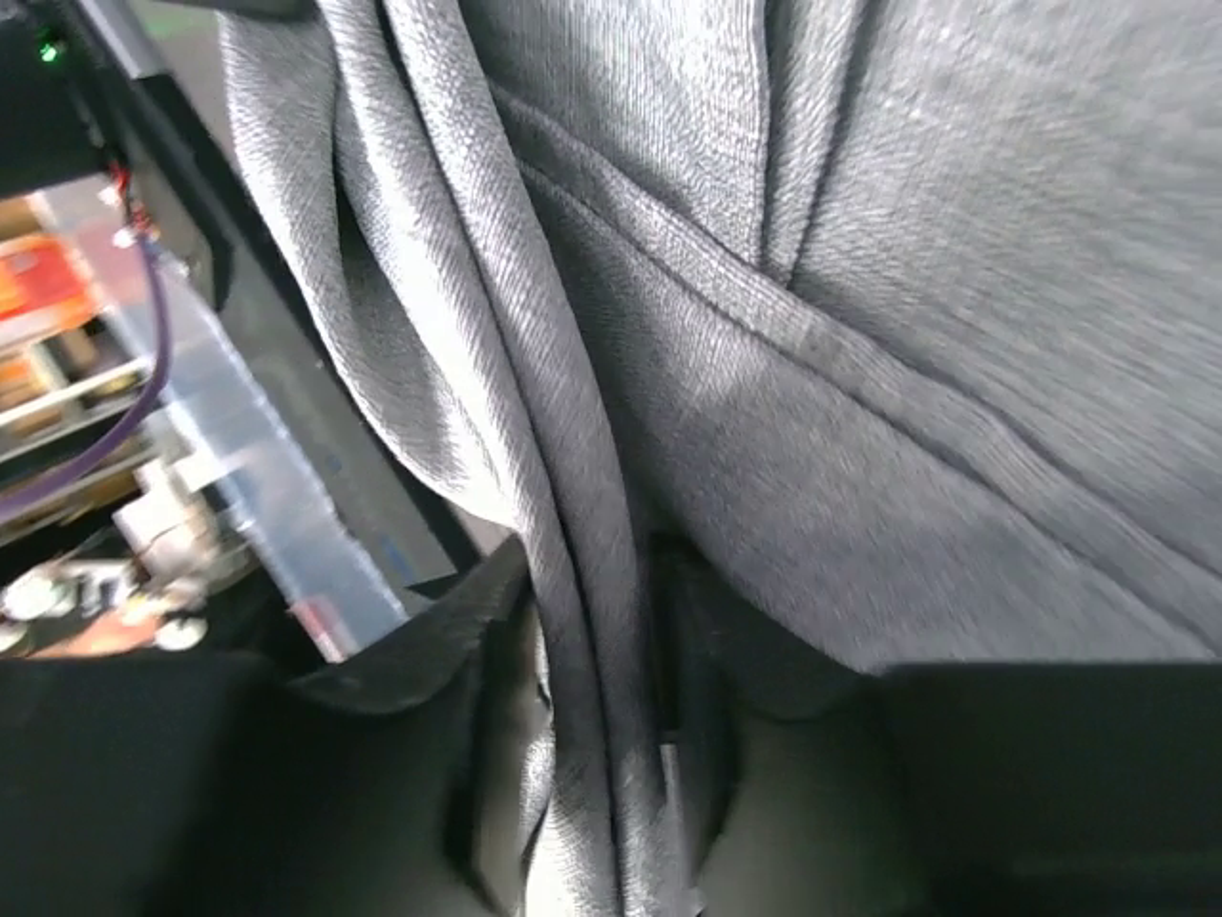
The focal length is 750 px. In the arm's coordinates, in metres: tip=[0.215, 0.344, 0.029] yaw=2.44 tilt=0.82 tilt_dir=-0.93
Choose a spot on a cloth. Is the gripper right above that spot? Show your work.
Cloth: at (833, 291)
Spot straight below the gripper: (661, 505)
Offset right in the image: about 0.030 m
Offset up in the image: about 0.063 m
Image right, in the arm's axes = (cos(yaw), sin(yaw)) = (cos(2.44), sin(2.44)) = (-0.764, 0.645)
Image up, in the arm's axes = (-sin(yaw), cos(yaw)) = (-0.645, -0.764)
Move = offset right * image right + offset up * image up = 0.030 * (-0.764, 0.645) + 0.063 * (-0.645, -0.764) = (-0.064, -0.029) m
Goal = tip + move = (0.215, 0.344) + (-0.064, -0.029) = (0.151, 0.315) m
Distance to move = sqrt((-0.064)^2 + (-0.029)^2) = 0.070 m
Lined up (within 0.02 m)? 0.070 >= 0.02, so no
